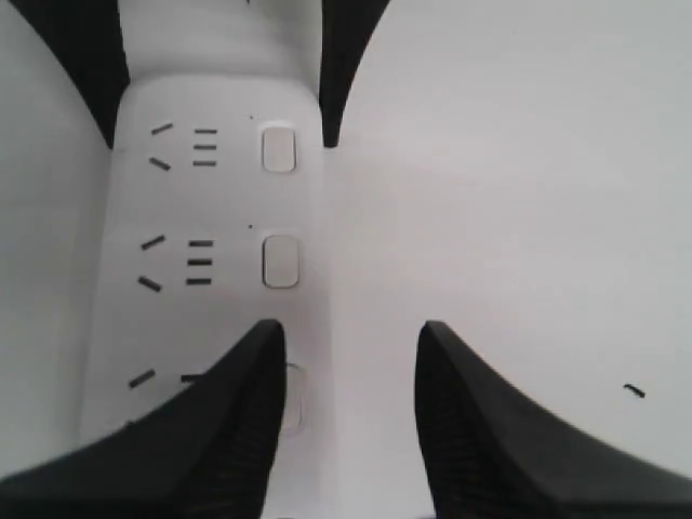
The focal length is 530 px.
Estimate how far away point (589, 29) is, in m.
0.271
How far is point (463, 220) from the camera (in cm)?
22.5
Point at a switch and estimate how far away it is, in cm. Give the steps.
Position in the image: (277, 140)
Edges: (263, 149), (295, 149)
Span in pixels = 295 - 263 = 32 px
Real span ≈ 1.2 cm
Distance = focal length · real span / span in pixels = 530 · 1.2 / 32 = 19.9 cm
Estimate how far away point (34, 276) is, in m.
0.192
